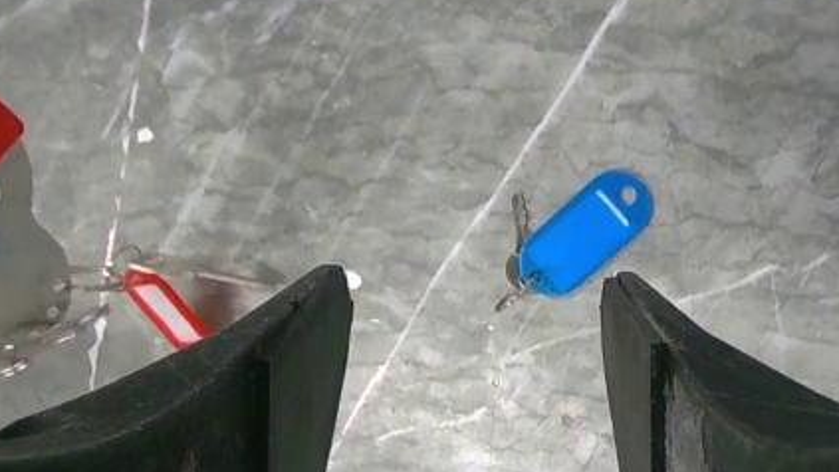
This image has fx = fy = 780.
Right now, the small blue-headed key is 0.10 m from the gripper tips.
